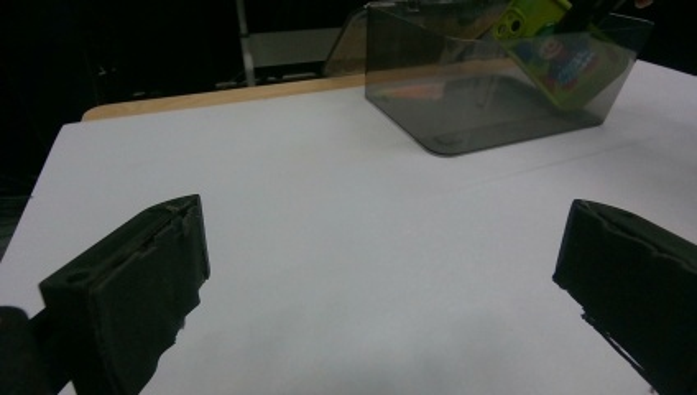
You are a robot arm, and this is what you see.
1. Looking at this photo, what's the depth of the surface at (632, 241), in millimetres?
69 millimetres.
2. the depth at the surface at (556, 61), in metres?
0.296 metres.
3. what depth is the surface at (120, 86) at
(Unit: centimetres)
160.1 centimetres.
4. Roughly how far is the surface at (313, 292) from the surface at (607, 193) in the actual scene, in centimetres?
24.5 centimetres.
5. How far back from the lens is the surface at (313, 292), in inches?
7.7 inches.
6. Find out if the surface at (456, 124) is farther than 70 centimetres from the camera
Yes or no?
No.
